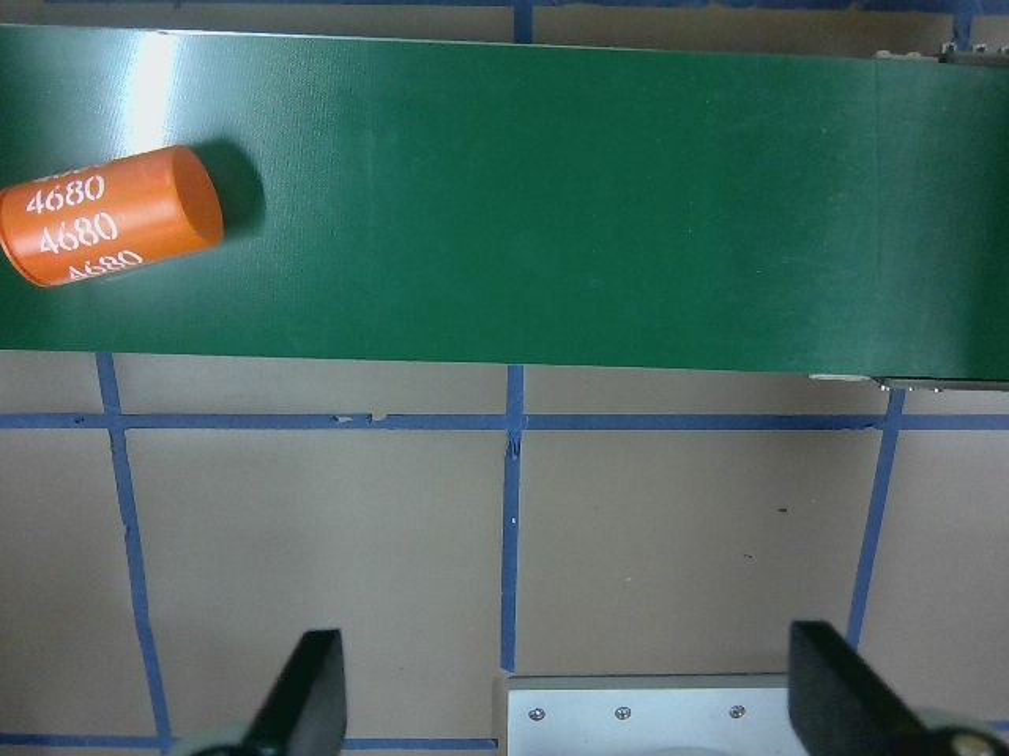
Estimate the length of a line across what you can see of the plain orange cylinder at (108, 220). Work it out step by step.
Real size ≈ 4.5 cm
Edges: (95, 167), (121, 270)
Size in pixels = √((121 − 95)² + (270 − 167)²) = 106 px
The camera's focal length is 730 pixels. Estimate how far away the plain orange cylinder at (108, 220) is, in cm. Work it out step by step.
Depth = focal length × real size ÷ size in pixels = 730 × 4.5 ÷ 106 = 31.0 cm
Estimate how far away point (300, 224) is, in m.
0.347
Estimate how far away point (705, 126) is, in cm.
33.8
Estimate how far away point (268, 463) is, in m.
0.460
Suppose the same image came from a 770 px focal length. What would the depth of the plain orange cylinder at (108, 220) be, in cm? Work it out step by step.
Depth = focal length × real size ÷ size in pixels = 770 × 4.5 ÷ 106 = 32.7 cm
